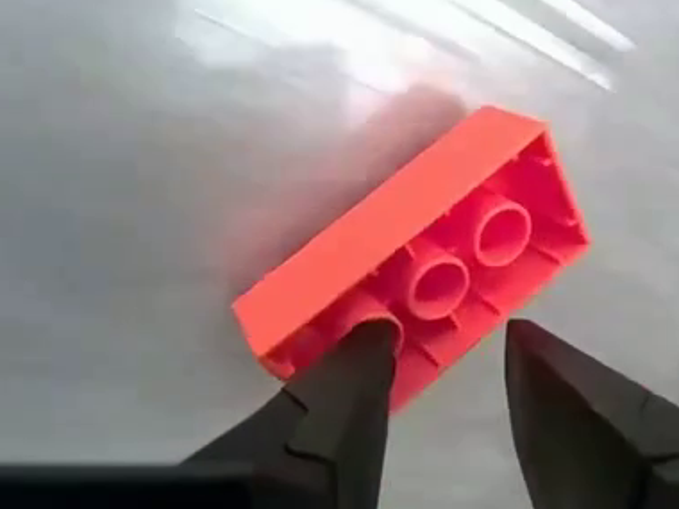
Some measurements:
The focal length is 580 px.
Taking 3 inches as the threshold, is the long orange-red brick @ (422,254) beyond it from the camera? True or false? true
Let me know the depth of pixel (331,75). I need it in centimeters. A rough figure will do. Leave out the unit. 11
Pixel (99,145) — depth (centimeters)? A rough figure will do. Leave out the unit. 10
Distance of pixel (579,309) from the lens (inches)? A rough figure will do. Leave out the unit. 6
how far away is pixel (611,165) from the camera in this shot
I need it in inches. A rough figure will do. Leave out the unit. 6
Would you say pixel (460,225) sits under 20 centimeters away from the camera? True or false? true
